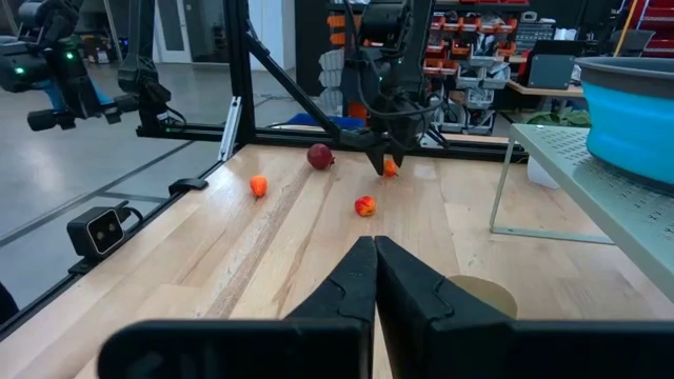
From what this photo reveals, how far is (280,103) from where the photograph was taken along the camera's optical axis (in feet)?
14.07

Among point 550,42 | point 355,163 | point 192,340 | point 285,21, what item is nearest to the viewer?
point 192,340

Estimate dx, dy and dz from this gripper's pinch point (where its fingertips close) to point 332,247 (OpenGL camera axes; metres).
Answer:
(-0.019, -0.052, -0.326)

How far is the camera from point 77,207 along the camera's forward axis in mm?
2102

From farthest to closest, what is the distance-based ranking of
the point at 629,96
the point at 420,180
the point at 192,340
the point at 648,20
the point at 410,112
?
the point at 648,20 → the point at 420,180 → the point at 410,112 → the point at 629,96 → the point at 192,340

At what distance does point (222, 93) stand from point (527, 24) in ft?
11.64

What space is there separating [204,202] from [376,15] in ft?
1.28

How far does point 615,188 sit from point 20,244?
7.853 feet

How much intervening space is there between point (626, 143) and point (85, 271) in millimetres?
529

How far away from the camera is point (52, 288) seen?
14.04 inches

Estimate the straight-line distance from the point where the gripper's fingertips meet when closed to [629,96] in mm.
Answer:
236

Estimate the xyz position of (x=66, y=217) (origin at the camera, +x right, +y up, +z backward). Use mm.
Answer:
(-1607, -146, -1996)

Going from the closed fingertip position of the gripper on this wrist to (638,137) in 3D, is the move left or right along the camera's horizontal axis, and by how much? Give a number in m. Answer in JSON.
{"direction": "right", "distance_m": 0.200}

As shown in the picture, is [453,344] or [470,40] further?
[470,40]

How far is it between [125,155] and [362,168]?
2962 millimetres

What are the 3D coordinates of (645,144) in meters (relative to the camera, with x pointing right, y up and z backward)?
(0.214, 0.034, -0.236)

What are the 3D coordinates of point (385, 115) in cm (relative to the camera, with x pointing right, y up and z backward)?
(7.5, 12.2, -53.8)

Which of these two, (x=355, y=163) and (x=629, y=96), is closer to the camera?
(x=629, y=96)

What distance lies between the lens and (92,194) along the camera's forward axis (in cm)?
226.3

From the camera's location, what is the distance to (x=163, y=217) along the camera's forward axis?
0.49m

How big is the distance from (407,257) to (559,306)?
1.158 feet

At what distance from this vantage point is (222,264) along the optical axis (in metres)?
0.40

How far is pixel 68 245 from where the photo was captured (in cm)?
174.7

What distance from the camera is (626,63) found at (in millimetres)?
328

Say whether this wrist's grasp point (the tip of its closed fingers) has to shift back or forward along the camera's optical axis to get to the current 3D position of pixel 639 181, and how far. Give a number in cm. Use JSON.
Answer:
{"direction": "forward", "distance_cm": 14.7}

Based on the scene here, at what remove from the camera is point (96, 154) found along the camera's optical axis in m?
2.93
